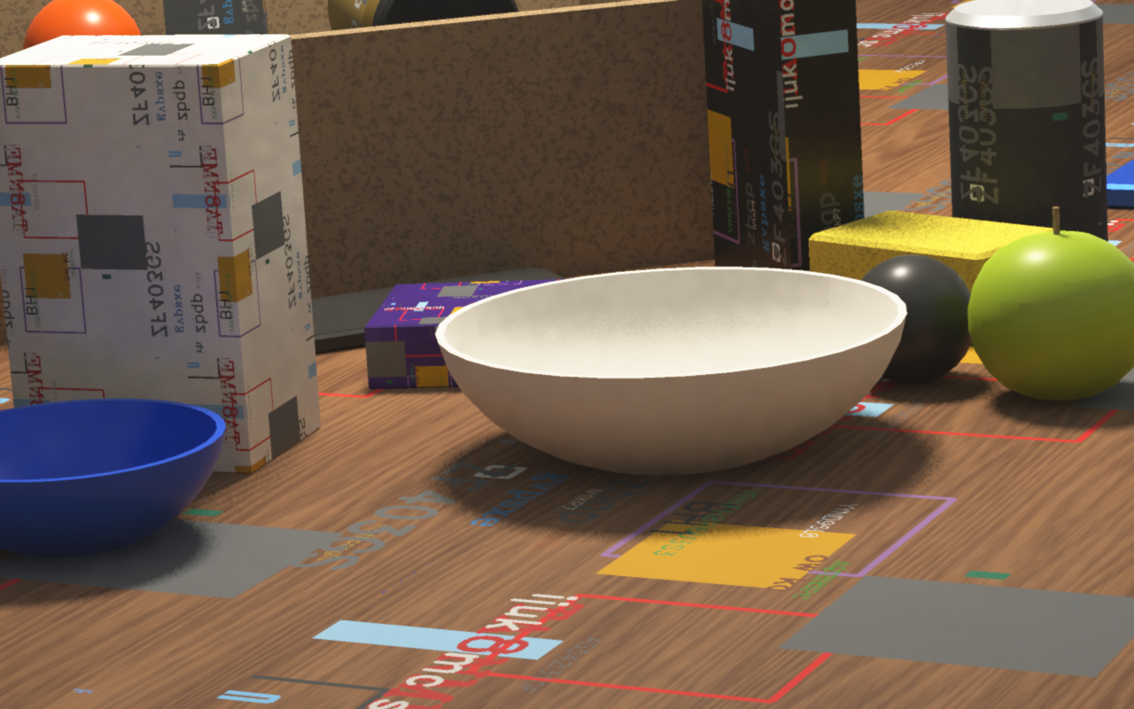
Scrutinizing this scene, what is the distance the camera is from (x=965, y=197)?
5.105 ft

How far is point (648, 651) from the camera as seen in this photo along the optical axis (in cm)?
113.0

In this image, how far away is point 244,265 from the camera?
1348 millimetres

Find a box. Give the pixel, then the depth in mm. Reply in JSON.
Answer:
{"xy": [159, 231], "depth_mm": 1346}

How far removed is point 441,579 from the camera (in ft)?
3.992

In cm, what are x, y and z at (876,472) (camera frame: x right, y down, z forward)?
(11.1, 4.2, 131.1)

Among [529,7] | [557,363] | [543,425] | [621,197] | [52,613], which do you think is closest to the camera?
[52,613]

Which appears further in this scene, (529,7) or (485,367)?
(529,7)

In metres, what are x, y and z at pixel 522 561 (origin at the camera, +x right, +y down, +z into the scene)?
(-0.015, 0.069, 1.231)

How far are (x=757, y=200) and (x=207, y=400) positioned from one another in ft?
1.063

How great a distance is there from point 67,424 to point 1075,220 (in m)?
0.456

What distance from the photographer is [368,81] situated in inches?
63.34

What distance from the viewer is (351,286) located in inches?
64.03

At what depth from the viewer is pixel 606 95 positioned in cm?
164.1

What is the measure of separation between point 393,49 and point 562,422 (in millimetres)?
365

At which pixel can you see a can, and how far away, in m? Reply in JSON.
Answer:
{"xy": [1028, 113], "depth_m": 1.530}

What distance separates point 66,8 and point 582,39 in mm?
253

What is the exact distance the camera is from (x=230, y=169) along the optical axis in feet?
4.376

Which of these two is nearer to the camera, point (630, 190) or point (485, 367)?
point (485, 367)
